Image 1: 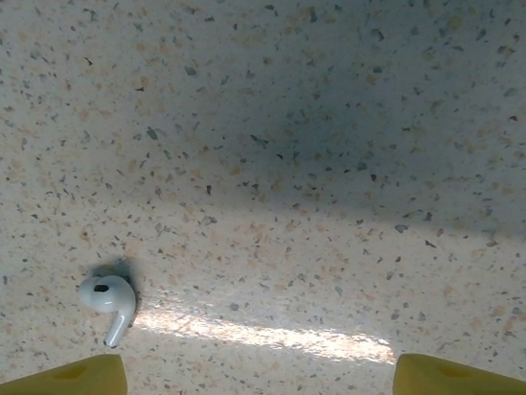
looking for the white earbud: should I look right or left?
Left.
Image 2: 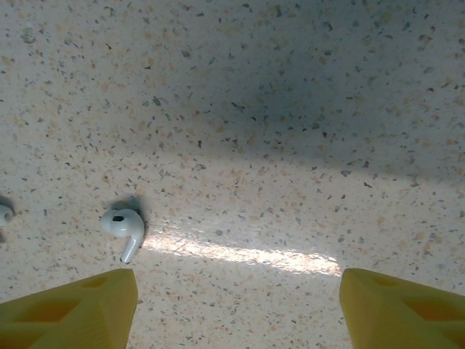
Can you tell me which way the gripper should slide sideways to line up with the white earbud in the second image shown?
Left.
